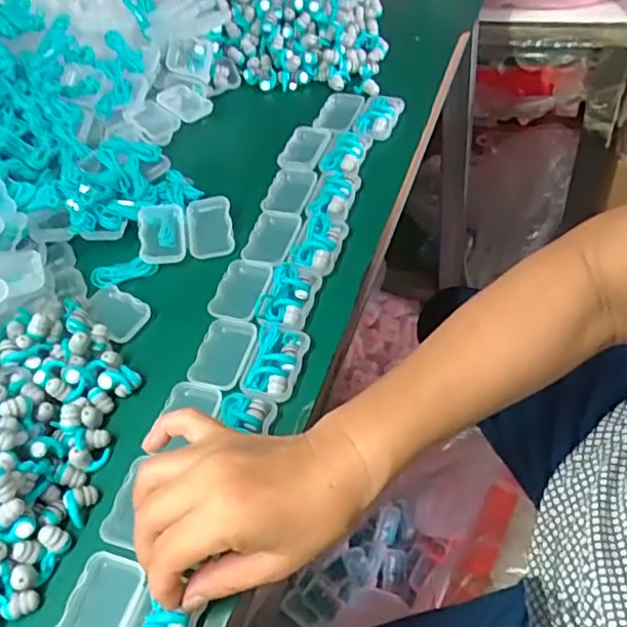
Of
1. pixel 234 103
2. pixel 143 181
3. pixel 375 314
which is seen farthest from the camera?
pixel 375 314

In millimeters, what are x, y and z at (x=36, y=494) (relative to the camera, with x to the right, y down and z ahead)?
(-170, 111, 376)

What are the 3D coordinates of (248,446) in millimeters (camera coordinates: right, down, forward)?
(-34, 71, 325)

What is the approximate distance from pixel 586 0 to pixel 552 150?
1.239 feet

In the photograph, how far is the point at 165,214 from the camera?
52.7cm

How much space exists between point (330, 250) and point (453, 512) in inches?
19.62

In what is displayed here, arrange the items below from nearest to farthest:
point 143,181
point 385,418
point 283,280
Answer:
point 385,418, point 283,280, point 143,181

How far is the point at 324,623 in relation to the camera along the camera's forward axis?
0.795 meters

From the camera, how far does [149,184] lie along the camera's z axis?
1.872 feet

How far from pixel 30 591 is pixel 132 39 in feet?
1.776

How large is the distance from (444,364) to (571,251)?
0.332ft

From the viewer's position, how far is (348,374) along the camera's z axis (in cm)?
112.6

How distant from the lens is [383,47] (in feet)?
2.223

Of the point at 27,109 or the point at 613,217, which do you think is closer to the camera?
the point at 613,217

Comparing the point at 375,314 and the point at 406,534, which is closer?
the point at 406,534

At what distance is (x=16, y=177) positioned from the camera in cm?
55.7

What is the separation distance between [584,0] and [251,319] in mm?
665

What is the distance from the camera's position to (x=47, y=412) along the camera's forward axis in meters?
0.408

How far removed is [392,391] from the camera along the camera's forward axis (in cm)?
34.0

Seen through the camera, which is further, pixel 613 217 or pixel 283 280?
pixel 283 280

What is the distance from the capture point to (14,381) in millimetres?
413

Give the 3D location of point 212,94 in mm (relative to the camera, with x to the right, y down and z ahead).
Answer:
(-108, -235, 658)

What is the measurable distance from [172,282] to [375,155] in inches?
8.76
